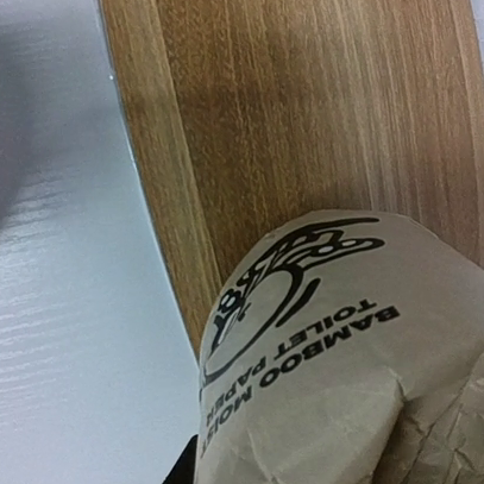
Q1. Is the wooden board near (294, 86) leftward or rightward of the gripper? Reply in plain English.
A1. Going by the photo, right.

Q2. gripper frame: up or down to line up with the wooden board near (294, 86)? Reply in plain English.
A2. Shift up.

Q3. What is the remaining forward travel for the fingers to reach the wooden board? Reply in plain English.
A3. Approximately 108 mm.

